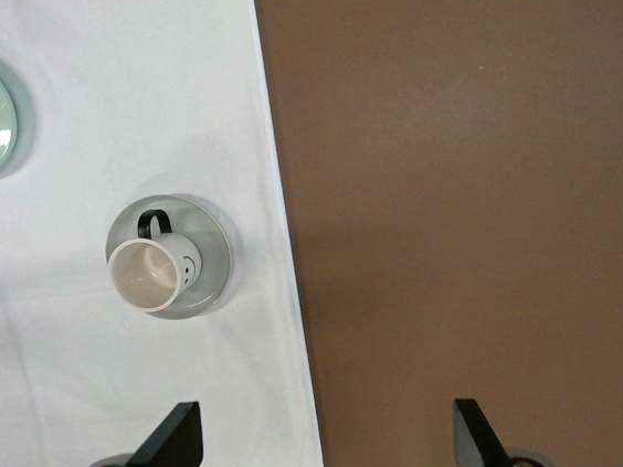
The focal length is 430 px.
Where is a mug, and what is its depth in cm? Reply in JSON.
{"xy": [156, 267], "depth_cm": 61.9}
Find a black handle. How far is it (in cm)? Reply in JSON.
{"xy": [146, 220], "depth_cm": 55.3}
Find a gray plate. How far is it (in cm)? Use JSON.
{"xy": [192, 222], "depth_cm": 60.8}
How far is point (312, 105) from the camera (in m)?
0.573
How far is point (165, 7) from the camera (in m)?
0.559
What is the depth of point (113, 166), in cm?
60.4
